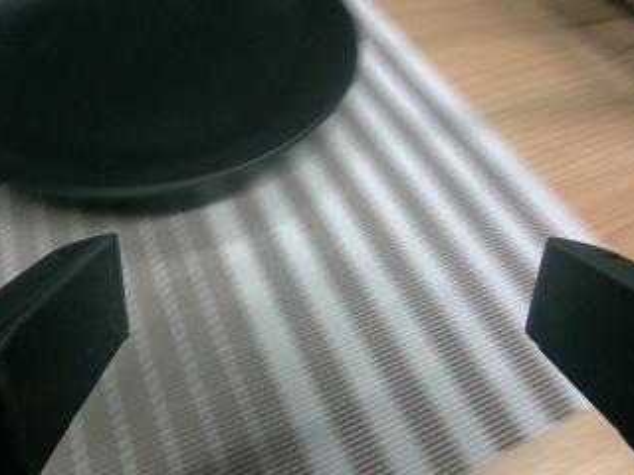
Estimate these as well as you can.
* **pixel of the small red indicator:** Not in this picture
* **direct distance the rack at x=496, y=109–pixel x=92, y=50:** Rack not found
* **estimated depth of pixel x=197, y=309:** 0.153m
